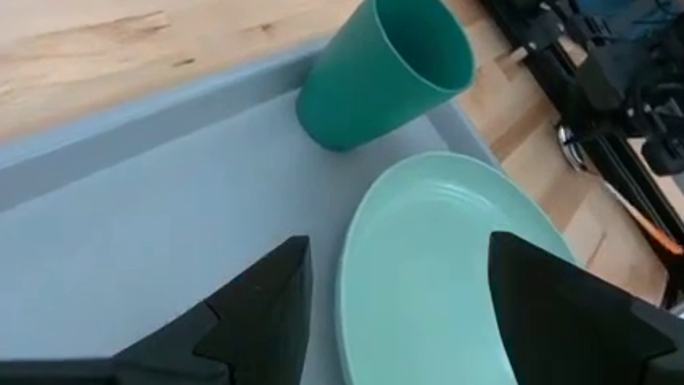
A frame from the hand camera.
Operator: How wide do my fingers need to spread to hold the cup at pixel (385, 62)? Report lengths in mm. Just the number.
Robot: 74
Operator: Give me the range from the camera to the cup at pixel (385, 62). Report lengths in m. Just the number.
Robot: 0.291
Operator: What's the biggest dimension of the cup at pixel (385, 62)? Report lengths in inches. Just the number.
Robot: 4.7
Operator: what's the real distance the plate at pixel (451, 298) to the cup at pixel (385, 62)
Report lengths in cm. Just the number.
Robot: 17.3
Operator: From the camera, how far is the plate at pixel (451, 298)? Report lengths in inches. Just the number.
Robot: 14.2
